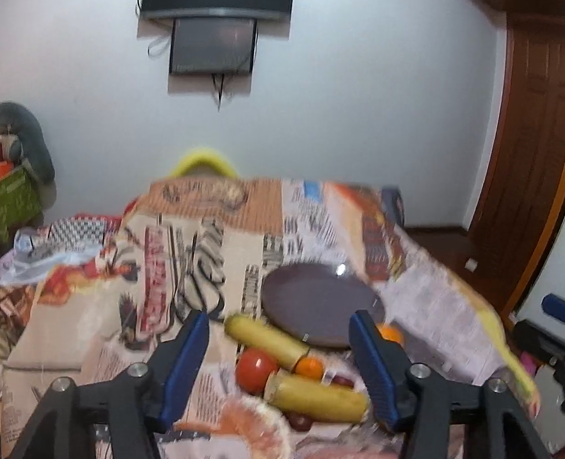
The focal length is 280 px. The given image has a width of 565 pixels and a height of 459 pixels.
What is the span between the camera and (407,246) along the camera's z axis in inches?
24.58

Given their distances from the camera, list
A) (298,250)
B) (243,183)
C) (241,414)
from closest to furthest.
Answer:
(241,414), (298,250), (243,183)

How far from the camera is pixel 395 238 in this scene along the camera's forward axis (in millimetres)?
646

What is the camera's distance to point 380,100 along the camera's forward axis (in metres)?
1.459

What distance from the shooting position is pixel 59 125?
41.68 inches

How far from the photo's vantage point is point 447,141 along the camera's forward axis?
1.696 m

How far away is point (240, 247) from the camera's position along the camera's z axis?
0.544 meters

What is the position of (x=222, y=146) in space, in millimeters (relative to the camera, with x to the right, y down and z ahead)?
(-310, -432, 1389)

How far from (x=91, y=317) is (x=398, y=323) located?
452mm

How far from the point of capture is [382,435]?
0.225 m

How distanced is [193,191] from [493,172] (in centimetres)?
220.9

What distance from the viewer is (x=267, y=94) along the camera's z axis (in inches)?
51.78

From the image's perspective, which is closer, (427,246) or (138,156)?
(138,156)

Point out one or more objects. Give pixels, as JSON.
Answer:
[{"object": "wooden door", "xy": [540, 141]}]

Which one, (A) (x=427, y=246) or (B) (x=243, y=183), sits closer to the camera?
(B) (x=243, y=183)

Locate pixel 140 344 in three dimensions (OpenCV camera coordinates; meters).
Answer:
(-0.184, 0.147, 0.306)

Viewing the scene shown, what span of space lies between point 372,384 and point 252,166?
1.465 metres

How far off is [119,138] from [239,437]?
144.1 centimetres
